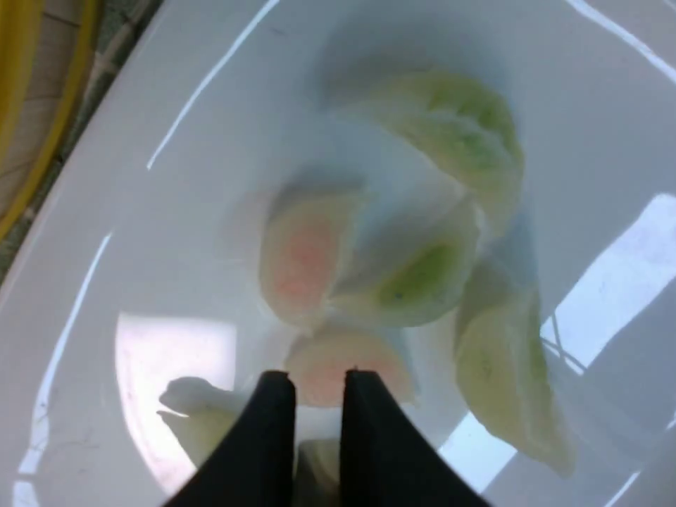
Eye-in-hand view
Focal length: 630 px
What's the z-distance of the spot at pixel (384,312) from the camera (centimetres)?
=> 18.9 cm
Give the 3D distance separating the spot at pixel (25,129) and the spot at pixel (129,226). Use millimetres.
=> 48 mm
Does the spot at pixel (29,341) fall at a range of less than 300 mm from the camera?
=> yes
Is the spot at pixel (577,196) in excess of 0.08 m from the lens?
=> yes
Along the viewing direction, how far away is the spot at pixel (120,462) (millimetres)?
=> 187 mm
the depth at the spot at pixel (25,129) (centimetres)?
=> 12.5 cm
